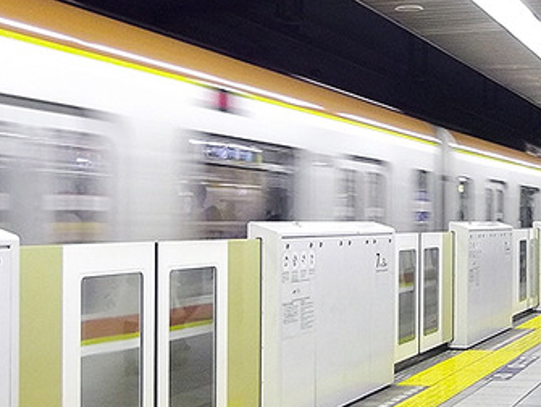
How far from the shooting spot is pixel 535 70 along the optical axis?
1185cm

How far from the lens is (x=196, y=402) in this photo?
5305mm

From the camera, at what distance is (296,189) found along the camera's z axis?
6.85 metres

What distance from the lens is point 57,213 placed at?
451 centimetres

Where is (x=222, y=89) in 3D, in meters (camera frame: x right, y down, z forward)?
(-0.26, -0.63, 5.82)

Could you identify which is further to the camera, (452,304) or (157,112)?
(452,304)

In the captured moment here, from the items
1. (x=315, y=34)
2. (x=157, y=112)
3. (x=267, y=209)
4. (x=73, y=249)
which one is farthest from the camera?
(x=315, y=34)

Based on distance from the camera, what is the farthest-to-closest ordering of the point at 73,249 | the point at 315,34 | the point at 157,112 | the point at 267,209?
1. the point at 315,34
2. the point at 267,209
3. the point at 157,112
4. the point at 73,249

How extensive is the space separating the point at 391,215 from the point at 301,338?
9.53 feet

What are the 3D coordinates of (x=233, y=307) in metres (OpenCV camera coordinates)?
(-0.20, 0.57, 5.58)

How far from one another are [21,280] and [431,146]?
6.61m

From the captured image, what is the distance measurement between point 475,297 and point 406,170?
5.48 feet

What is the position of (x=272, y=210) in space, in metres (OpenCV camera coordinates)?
(0.01, 0.05, 6.49)

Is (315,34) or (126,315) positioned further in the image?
(315,34)

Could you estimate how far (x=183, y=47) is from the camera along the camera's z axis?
18.1 feet

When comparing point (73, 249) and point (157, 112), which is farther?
point (157, 112)

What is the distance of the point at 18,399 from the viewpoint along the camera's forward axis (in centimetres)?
387

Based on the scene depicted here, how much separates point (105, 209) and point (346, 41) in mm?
4998

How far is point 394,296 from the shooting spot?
7.55 meters

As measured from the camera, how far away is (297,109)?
22.6 feet

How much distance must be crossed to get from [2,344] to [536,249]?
35.2 ft

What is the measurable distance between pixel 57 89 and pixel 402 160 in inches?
199

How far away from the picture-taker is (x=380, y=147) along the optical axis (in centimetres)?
855
